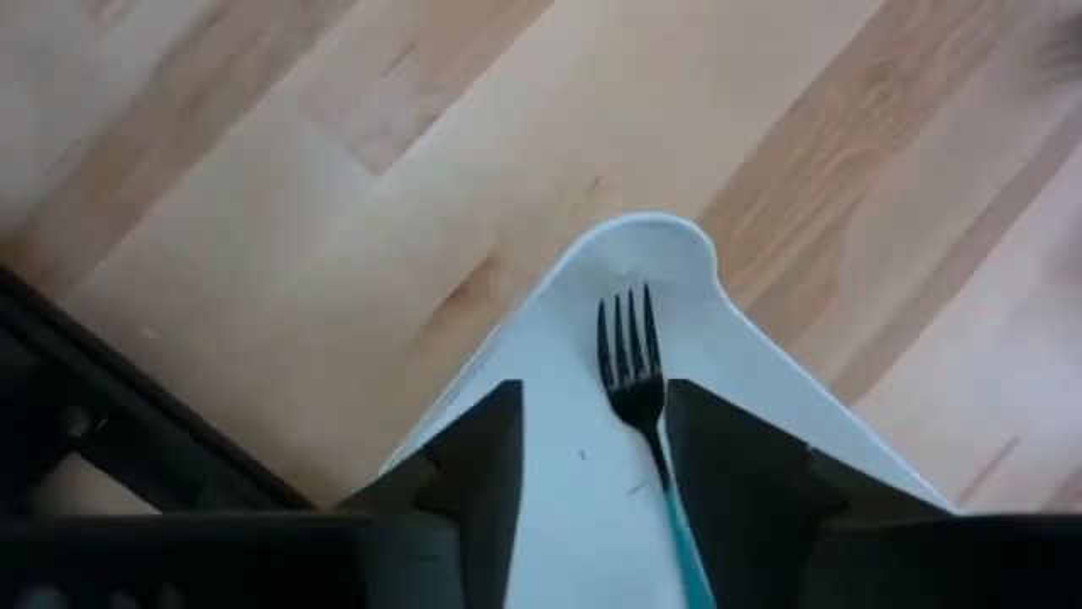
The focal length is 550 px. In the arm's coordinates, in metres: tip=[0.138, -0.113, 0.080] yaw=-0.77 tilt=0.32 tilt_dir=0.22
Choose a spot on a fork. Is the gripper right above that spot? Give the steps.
Fork: at (639, 406)
Spot straight below the gripper: (528, 341)
Offset right in the picture ≈ 0.044 m
Offset up in the picture ≈ -0.027 m
Picture right, in the arm's axes = (cos(yaw), sin(yaw)) = (cos(-0.77), sin(-0.77)) = (0.718, -0.696)
Picture up, in the arm's axes = (-sin(yaw), cos(yaw)) = (0.696, 0.718)
Move = offset right · picture right + offset up · picture up = 0.044 · (0.718, -0.696) + (-0.027) · (0.696, 0.718) = (0.013, -0.050) m
Target = tip + move = (0.138, -0.113) + (0.013, -0.050) = (0.151, -0.163) m
Length of the move = √(0.013² + (-0.050)²) = 0.052 m
Lined up (within 0.02 m)? 0.052 ≥ 0.02, so no
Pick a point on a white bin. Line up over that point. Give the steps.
White bin: at (743, 389)
Spot straight below the gripper: (528, 341)
Offset right in the picture ≈ 0.086 m
Offset up in the picture ≈ -0.021 m
Picture right, in the arm's axes = (cos(yaw), sin(yaw)) = (cos(-0.77), sin(-0.77)) = (0.718, -0.696)
Picture up, in the arm's axes = (-sin(yaw), cos(yaw)) = (0.696, 0.718)
Move = offset right · picture right + offset up · picture up = 0.086 · (0.718, -0.696) + (-0.021) · (0.696, 0.718) = (0.047, -0.075) m
Target = tip + move = (0.138, -0.113) + (0.047, -0.075) = (0.185, -0.188) m
Length of the move = √(0.047² + (-0.075)²) = 0.089 m
Lined up already (within 0.02 m)? 0.089 ≥ 0.02, so no
